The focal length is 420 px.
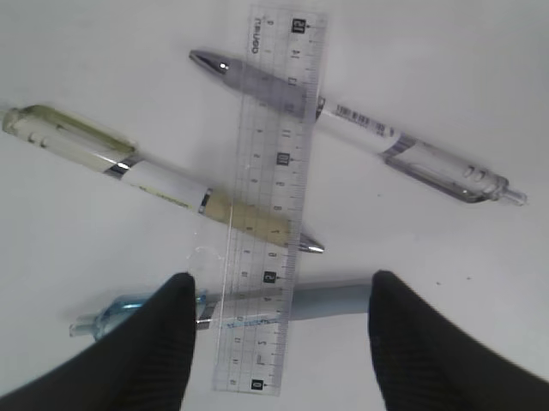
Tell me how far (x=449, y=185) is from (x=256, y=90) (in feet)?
0.28

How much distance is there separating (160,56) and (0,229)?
3.83 inches

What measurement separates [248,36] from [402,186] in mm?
86

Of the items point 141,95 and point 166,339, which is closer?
point 166,339

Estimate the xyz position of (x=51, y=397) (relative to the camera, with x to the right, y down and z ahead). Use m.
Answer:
(-0.033, 0.031, 0.064)

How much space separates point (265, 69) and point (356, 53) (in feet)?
0.12

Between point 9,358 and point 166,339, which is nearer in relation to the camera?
point 166,339

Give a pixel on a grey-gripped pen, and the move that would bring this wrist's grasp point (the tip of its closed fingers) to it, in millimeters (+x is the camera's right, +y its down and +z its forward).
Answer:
(360,128), offset (30, -55, 38)

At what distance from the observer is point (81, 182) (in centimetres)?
17.1

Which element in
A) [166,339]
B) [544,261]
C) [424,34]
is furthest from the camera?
[544,261]

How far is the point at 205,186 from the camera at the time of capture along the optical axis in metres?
0.17

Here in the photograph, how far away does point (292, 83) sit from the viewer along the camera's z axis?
6.16 inches

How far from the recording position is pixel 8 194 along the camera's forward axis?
172 mm

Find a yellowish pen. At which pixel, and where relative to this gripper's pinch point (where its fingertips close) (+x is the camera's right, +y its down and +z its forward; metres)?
[163, 184], offset (-0.045, -0.035, 0.043)

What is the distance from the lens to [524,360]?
7.63 inches

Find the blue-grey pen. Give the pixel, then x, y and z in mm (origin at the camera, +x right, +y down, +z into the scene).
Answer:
[257, 310], at (-7, 49, 175)

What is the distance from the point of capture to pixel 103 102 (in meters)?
0.17

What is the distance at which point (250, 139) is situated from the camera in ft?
0.55

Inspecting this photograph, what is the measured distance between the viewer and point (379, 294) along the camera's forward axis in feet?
0.35

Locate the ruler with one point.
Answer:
(270, 205)

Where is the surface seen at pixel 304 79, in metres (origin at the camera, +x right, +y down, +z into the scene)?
(0.011, -0.042, 0.157)
